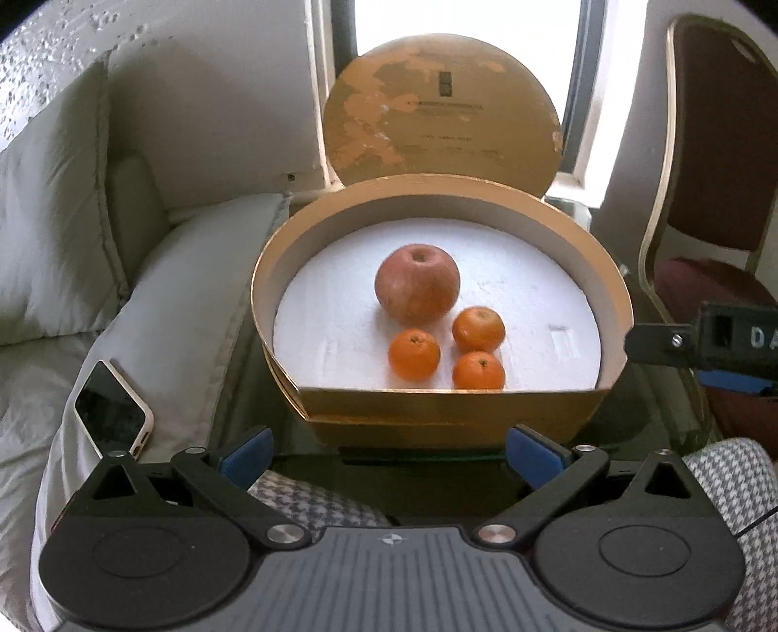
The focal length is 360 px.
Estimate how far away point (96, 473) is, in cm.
6.7
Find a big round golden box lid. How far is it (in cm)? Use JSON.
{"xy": [422, 104], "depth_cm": 44.7}
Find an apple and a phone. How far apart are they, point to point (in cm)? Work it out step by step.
Apple: at (417, 282), depth ~ 31.9 cm
Phone: at (117, 420), depth ~ 28.5 cm
Offset across the image ~ 33.2 cm
Depth offset = 31.9 - 28.5 = 3.4 cm
Total distance = sqrt(offset across the image**2 + depth offset**2) = sqrt(33.2**2 + 3.4**2) = 33.4 cm
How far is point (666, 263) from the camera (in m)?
0.48
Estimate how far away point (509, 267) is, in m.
0.41
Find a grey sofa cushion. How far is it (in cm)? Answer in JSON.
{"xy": [171, 341], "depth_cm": 35.1}
